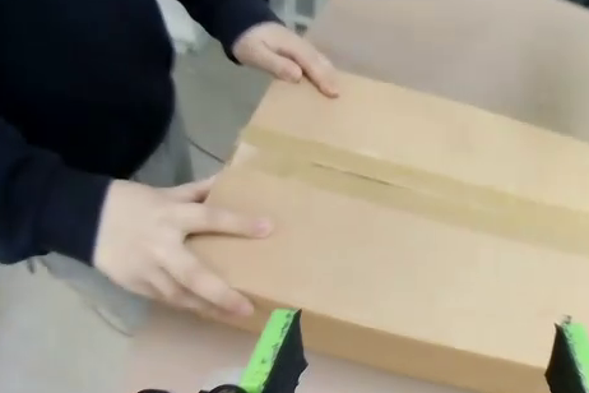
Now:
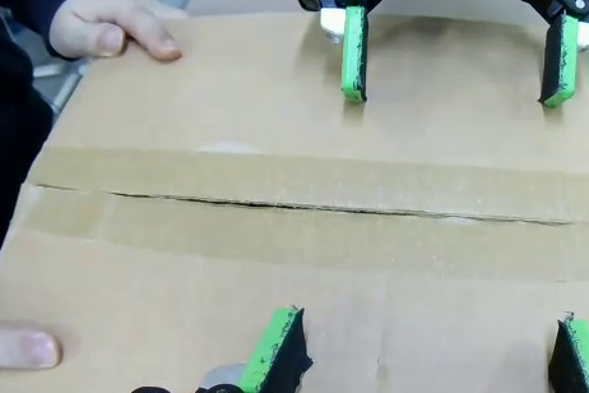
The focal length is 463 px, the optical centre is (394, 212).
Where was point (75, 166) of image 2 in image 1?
[277, 140]
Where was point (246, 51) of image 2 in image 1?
[375, 102]
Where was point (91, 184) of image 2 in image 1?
[289, 152]
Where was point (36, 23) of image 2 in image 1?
[222, 36]
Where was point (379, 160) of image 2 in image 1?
[439, 174]
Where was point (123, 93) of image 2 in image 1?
[303, 107]
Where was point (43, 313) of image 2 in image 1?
[259, 210]
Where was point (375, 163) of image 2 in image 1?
[438, 176]
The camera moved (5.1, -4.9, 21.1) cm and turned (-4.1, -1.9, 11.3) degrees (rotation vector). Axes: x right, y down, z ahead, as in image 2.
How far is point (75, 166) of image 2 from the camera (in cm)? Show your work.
Match in image 1: (277, 140)
Lens distortion: too large to triangulate
Estimated depth ≈ 18.6 cm
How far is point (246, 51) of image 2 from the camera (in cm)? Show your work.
Match in image 1: (375, 102)
Lens distortion: too large to triangulate
Estimated depth ≈ 22.8 cm
